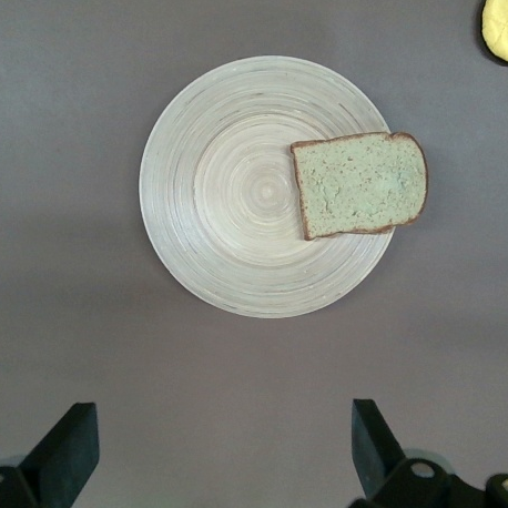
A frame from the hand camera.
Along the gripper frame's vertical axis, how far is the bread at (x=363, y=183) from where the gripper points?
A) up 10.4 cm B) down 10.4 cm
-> A
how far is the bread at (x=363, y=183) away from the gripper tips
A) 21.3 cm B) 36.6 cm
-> B
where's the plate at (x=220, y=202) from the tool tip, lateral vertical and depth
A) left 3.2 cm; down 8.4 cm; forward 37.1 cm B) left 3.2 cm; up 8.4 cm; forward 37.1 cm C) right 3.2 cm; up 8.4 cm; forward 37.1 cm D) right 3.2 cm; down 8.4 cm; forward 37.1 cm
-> B
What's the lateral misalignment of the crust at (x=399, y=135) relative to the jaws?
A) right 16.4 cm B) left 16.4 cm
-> A
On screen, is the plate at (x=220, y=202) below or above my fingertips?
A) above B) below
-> A
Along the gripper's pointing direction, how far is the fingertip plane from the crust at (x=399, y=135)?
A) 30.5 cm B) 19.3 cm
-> A
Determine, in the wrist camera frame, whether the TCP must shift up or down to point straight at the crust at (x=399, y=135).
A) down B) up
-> B
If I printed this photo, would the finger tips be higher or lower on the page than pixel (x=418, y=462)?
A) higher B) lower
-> A
